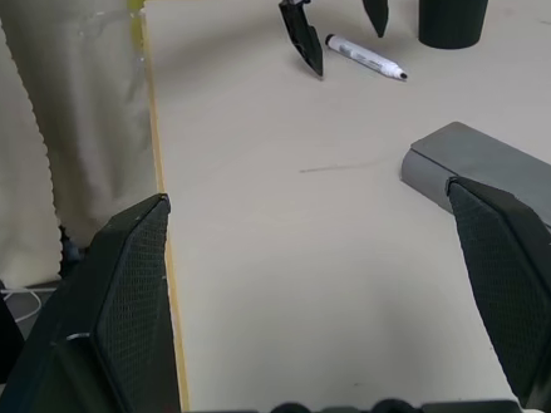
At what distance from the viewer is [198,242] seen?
320mm

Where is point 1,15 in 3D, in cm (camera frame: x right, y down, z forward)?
(-56.5, -39.4, 98.1)

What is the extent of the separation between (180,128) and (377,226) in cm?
20.6

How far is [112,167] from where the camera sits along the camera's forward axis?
1.219 meters

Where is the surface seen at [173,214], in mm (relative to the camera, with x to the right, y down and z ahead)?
(-71, 5, 346)

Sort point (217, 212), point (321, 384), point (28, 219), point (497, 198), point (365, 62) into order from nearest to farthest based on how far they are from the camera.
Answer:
point (497, 198) < point (321, 384) < point (217, 212) < point (365, 62) < point (28, 219)

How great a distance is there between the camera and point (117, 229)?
0.349ft

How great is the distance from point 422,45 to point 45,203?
997mm

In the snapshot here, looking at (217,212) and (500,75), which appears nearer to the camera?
(217,212)

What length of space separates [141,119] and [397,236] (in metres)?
0.969

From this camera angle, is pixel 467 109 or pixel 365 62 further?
pixel 365 62

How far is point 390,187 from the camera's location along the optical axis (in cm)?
34.0

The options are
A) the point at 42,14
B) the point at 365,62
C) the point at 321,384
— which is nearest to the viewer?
the point at 321,384

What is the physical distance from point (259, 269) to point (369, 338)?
0.255 ft

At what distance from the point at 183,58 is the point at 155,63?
1.28 inches

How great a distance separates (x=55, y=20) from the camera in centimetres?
100.0

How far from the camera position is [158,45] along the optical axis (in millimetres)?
575

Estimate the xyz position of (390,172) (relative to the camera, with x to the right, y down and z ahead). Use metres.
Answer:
(0.083, -0.024, 0.352)

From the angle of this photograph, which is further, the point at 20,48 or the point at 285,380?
the point at 20,48

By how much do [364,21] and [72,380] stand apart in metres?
0.556

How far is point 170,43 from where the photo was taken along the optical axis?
57.4cm

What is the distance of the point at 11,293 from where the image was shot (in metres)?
1.304

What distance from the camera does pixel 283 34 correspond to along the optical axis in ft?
1.831
